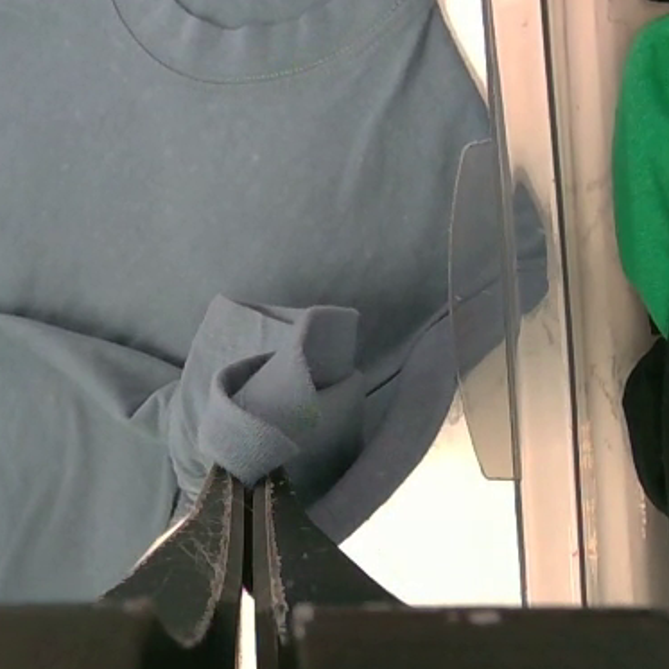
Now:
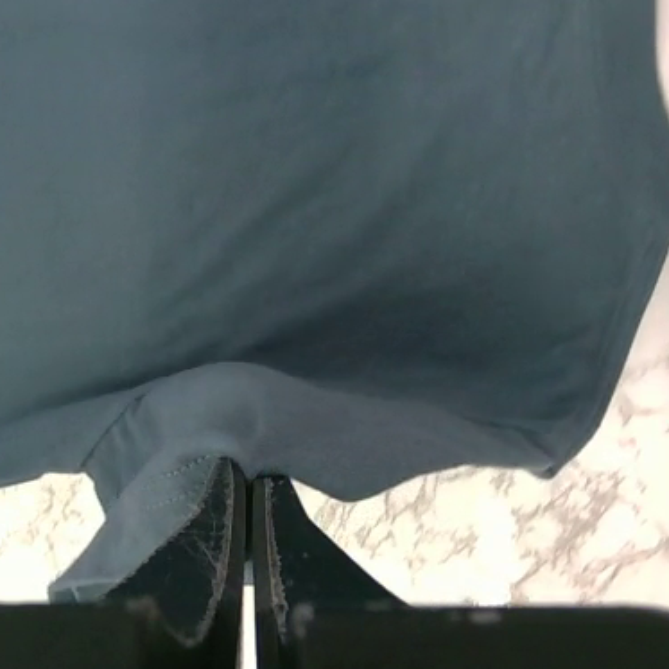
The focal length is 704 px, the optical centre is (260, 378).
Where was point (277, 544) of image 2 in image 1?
on the gripper
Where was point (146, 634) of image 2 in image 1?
on the gripper
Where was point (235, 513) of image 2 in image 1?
on the gripper
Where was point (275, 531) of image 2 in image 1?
on the gripper
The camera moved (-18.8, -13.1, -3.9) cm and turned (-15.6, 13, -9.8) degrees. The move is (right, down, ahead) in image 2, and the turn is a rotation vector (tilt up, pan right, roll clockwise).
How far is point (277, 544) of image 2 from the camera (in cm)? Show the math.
Match in image 1: it moves with the camera, so can't triangulate
Depth by eye ≈ 9.8 cm
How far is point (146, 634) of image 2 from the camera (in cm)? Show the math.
Match in image 1: it moves with the camera, so can't triangulate
Depth by eye ≈ 3.8 cm
